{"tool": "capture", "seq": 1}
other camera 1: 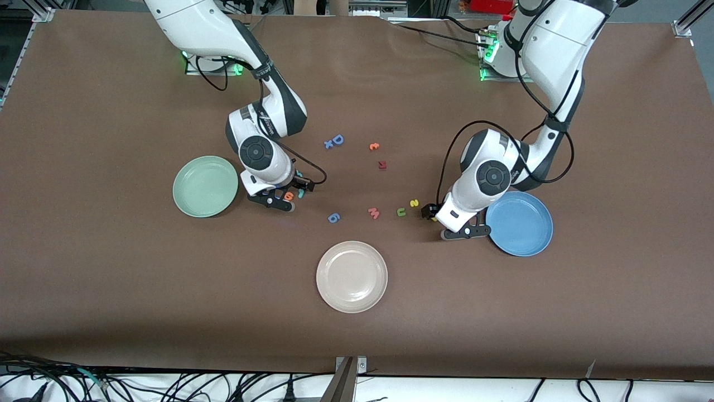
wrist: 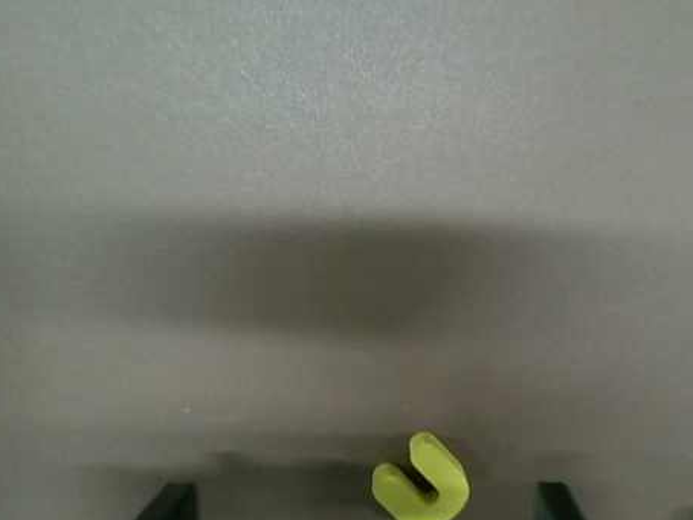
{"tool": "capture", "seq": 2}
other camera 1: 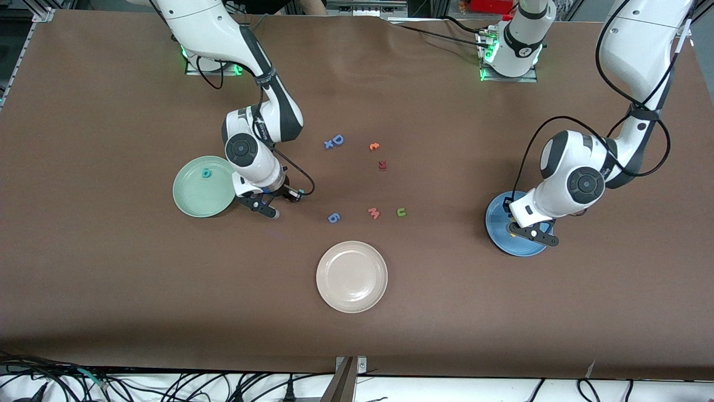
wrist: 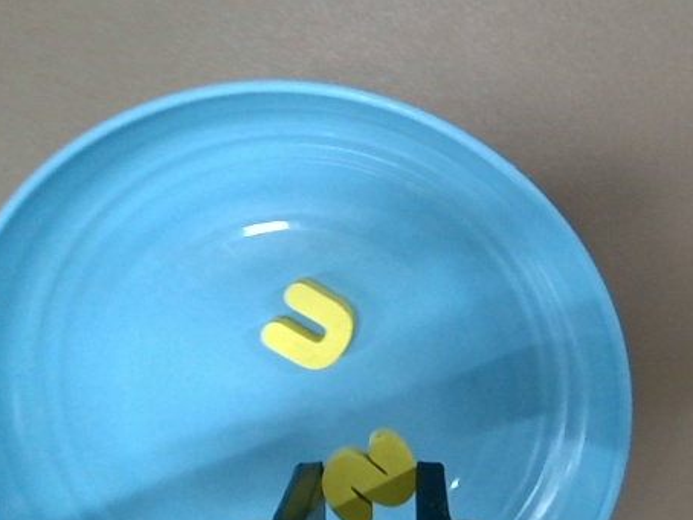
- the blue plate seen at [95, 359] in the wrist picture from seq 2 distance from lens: 7.4 inches.
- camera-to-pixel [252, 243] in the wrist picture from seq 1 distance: 6.4 inches.
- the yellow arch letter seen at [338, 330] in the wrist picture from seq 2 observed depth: 7.0 inches.
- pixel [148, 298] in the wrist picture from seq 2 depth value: 7.3 inches.
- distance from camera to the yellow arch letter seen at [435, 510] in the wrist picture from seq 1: 6.5 inches.
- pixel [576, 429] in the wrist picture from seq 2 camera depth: 6.8 inches.
